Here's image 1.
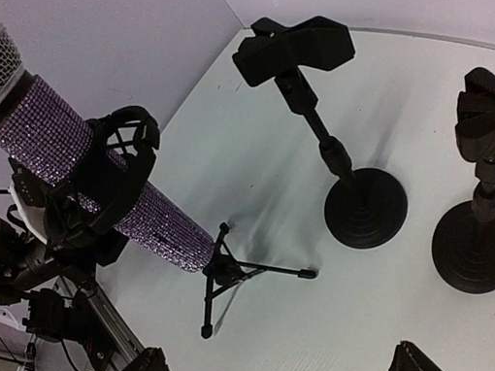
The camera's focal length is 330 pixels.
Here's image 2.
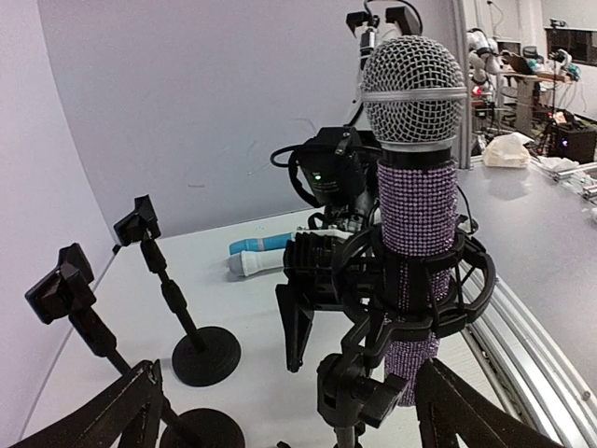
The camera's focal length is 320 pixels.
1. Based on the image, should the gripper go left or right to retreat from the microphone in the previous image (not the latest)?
right
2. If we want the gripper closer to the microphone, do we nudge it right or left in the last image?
right
